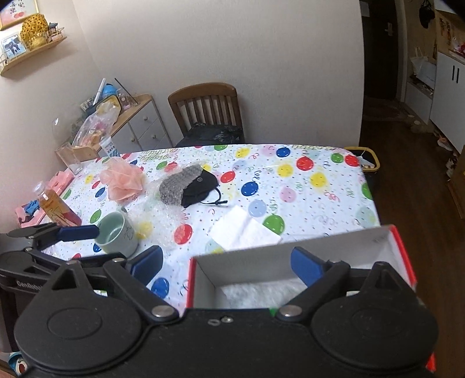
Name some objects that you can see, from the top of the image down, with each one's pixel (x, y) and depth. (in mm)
- brown wooden chair: [214, 103]; 1159 mm
- wooden drawer cabinet: [140, 127]; 1115 mm
- yellow trash can: [367, 154]; 1120 mm
- pink cloth: [123, 179]; 503 mm
- white paper napkin: [236, 230]; 403 mm
- light green mug: [117, 233]; 435 mm
- red and white box: [208, 273]; 289 mm
- clear bubble wrap: [275, 294]; 278 mm

